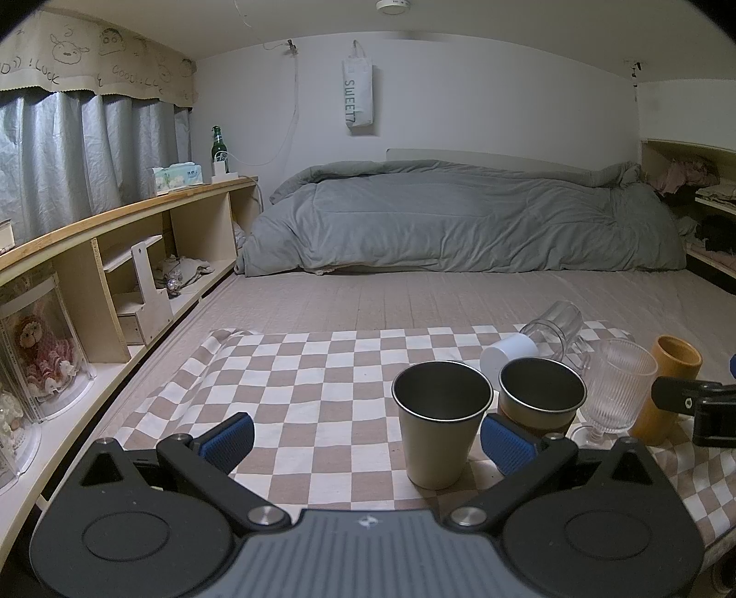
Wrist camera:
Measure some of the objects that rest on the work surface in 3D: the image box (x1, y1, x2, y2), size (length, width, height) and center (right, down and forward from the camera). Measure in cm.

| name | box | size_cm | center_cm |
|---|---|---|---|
| beige metal cup | [392, 361, 493, 489] | [8.2, 8.0, 10.3] | [6.6, 12.1, 29.3] |

